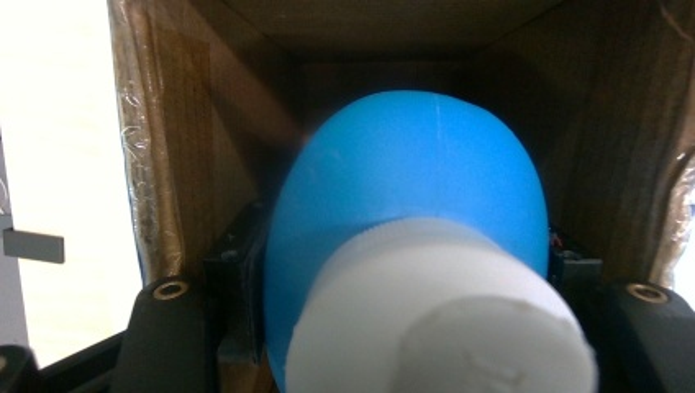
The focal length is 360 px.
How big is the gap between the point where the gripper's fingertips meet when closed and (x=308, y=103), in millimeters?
135

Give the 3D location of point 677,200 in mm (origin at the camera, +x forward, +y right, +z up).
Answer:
(64, 60, -1)

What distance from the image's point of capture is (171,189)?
6.9 centimetres

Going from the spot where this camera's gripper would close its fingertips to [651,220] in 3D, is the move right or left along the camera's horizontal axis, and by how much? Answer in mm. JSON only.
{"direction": "right", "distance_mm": 49}

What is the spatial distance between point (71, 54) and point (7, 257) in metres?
0.16

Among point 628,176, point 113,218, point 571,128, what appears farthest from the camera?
point 113,218

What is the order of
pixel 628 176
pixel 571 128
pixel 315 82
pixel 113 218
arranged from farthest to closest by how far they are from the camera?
pixel 113 218 → pixel 315 82 → pixel 571 128 → pixel 628 176

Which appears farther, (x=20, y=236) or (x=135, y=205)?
(x=20, y=236)

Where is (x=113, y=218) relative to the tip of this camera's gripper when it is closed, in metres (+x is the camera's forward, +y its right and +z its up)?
(0.144, -0.180, -0.008)

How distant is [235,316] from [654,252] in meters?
0.08

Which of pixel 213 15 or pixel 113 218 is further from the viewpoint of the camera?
pixel 113 218

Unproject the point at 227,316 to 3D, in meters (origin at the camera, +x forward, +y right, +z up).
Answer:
(0.074, -0.025, -0.025)

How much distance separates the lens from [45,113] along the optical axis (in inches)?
9.61

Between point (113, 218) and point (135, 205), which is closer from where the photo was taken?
point (135, 205)

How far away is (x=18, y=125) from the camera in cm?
24.7

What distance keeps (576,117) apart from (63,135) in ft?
0.99

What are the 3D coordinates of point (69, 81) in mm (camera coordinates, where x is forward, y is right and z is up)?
(238, -188, 78)

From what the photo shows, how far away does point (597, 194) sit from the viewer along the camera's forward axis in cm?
8.3

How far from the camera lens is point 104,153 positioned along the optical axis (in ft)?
0.81

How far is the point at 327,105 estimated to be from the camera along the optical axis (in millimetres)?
226

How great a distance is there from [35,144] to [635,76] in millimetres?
331

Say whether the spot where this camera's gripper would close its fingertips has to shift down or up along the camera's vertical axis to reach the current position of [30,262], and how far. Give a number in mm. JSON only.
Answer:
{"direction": "down", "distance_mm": 43}

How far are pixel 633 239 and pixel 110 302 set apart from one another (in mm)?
324

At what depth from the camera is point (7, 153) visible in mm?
252

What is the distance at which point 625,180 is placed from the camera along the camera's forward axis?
0.244ft

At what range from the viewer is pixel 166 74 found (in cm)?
6.6

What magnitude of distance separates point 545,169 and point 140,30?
9.8cm
